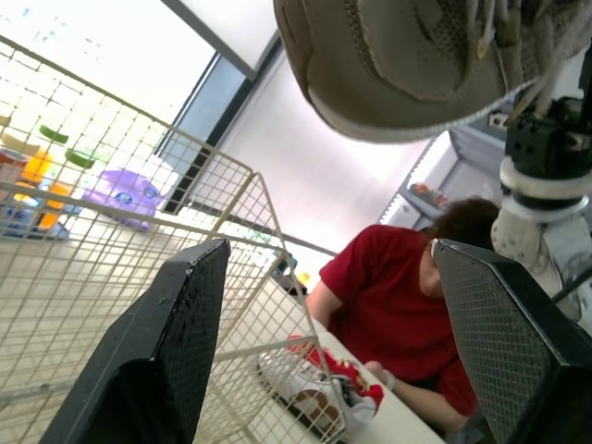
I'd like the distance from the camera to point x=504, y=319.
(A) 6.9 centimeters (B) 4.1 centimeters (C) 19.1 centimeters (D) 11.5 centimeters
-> A
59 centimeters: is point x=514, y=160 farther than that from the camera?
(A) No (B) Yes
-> A
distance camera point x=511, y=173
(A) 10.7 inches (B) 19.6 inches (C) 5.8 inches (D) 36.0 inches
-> A
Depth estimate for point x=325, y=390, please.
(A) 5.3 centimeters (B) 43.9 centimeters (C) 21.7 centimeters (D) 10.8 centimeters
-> B
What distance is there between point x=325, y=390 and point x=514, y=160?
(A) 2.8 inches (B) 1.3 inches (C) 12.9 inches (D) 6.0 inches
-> C
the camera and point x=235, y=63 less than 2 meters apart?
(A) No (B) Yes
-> B
